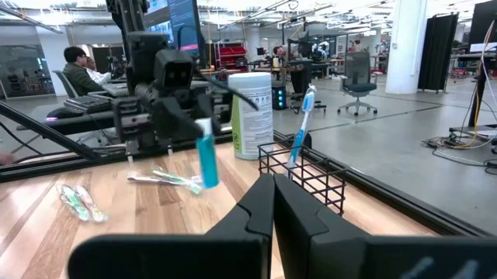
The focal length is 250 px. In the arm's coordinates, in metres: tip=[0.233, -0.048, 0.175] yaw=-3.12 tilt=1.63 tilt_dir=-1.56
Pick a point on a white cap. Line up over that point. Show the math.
White cap: at (204, 122)
Where the gripper would land: below the image
Gap right in the image ≈ -0.069 m
Gap up in the image ≈ 0.223 m
Image right, in the arm's axes = (cos(yaw), sin(yaw)) = (cos(-3.12), sin(-3.12)) = (-1.000, -0.022)
Image up, in the arm's axes = (-sin(yaw), cos(yaw)) = (0.022, -1.000)
Move = gap right · image right + gap up · image up = -0.069 · (-1.000, -0.022) + 0.223 · (0.022, -1.000) = (0.074, -0.221) m
New position = tip + move = (0.233, -0.048) + (0.074, -0.221) = (0.307, -0.269) m
Length of the move = √(0.074² + (-0.221)²) = 0.233 m
Lined up already (within 0.02 m)? 0.233 ≥ 0.02, so no
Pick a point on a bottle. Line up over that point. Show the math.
Bottle: at (206, 149)
Where the gripper would land: below the image
Gap right in the image ≈ -0.069 m
Gap up in the image ≈ 0.213 m
Image right, in the arm's axes = (cos(yaw), sin(yaw)) = (cos(-3.12), sin(-3.12)) = (-1.000, -0.022)
Image up, in the arm's axes = (-sin(yaw), cos(yaw)) = (0.022, -1.000)
Move = gap right · image right + gap up · image up = -0.069 · (-1.000, -0.022) + 0.213 · (0.022, -1.000) = (0.074, -0.211) m
New position = tip + move = (0.233, -0.048) + (0.074, -0.211) = (0.307, -0.259) m
Length of the move = √(0.074² + (-0.211)²) = 0.224 m
Lined up already (within 0.02 m)? 0.224 ≥ 0.02, so no
